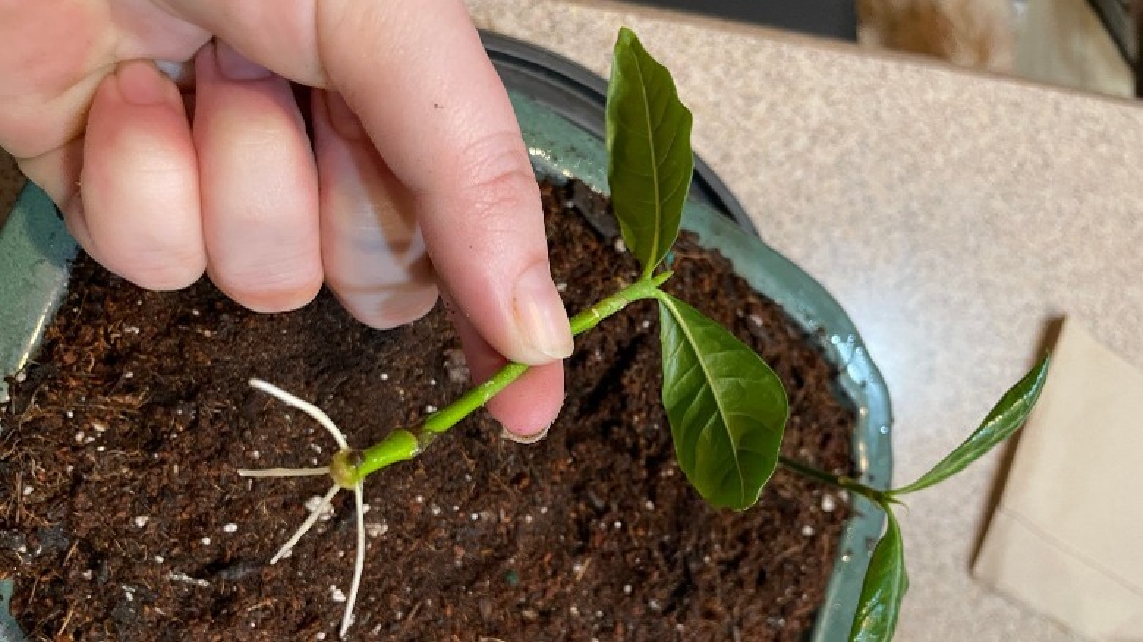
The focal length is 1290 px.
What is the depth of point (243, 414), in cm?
20.6
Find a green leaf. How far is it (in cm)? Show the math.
Position in the image: (645, 151)
Endpoints: (630, 31), (654, 268)
Apparent span = √((654 - 630)² + (268 - 31)²) = 238 px
Physical span ≈ 3.4 cm
Depth = focal length · physical span / apparent span = 1290 · 3.4 / 238 = 18.4 cm
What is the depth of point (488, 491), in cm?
21.9
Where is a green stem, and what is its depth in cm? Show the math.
Position in the image: (487, 389)
Endpoints: (346, 482), (668, 271)
Apparent span = √((668 - 346)² + (482 - 271)²) = 385 px
Physical span ≈ 5.1 cm
Depth = focal length · physical span / apparent span = 1290 · 5.1 / 385 = 17.1 cm
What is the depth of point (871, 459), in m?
0.229
